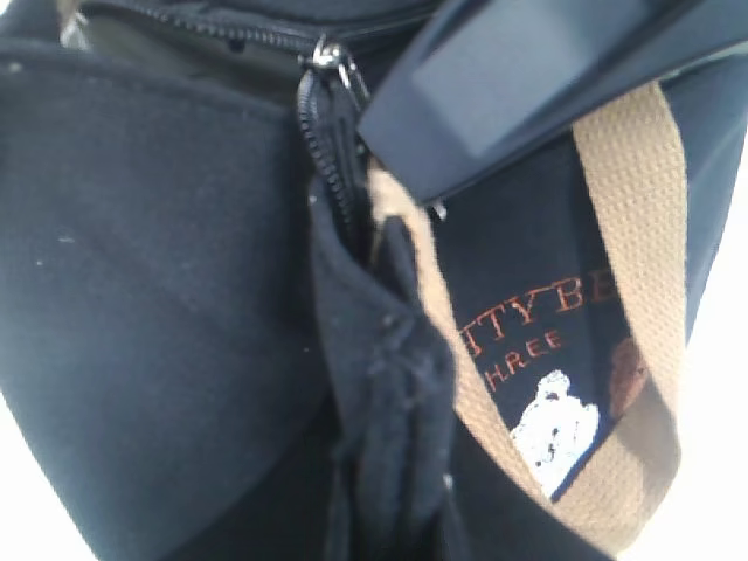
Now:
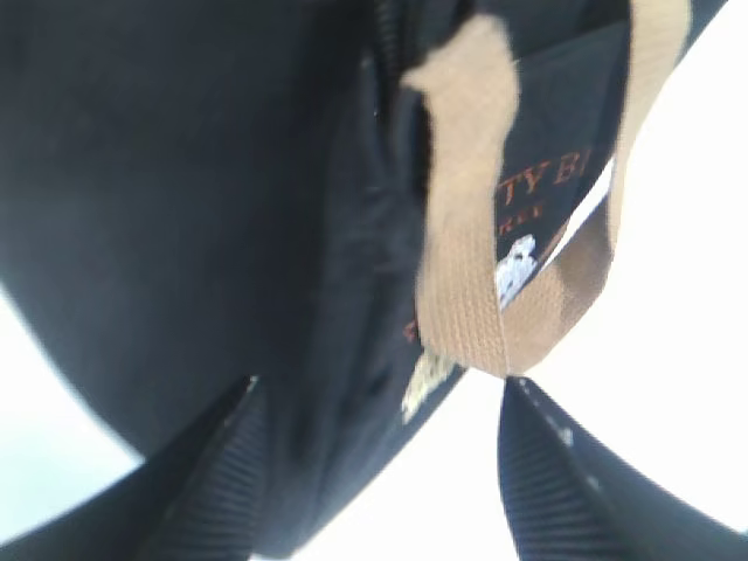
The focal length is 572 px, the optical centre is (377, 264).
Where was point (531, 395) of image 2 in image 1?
on the gripper
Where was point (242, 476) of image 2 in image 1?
on the gripper
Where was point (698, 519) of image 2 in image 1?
on the gripper
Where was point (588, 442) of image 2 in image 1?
on the gripper
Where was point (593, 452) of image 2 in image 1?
on the gripper
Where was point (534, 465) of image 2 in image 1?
on the gripper
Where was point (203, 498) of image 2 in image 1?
on the gripper
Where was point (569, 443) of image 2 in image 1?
on the gripper
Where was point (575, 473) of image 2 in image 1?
on the gripper
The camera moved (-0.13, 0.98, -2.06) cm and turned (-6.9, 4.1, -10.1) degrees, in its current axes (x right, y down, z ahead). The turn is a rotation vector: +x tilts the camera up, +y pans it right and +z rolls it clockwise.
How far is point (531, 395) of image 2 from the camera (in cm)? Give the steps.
Match in image 1: it moves with the camera, so can't triangulate
Estimated depth ≈ 10.5 cm
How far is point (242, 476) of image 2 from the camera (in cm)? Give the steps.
Match in image 1: it moves with the camera, so can't triangulate
Estimated depth ≈ 9.6 cm
